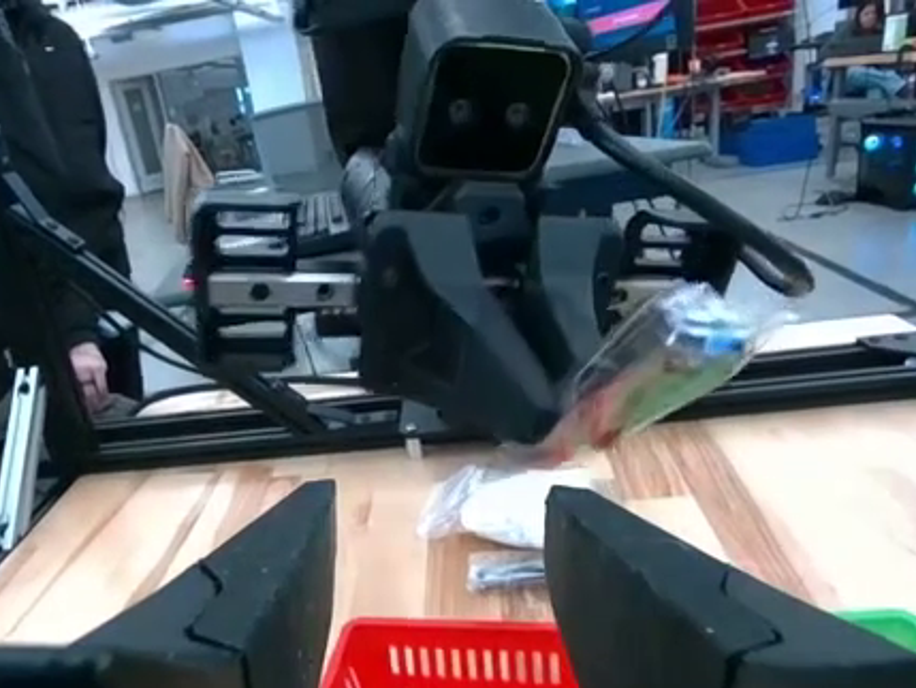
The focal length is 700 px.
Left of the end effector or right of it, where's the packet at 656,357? right
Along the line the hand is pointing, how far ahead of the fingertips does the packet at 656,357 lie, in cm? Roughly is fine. 3 cm
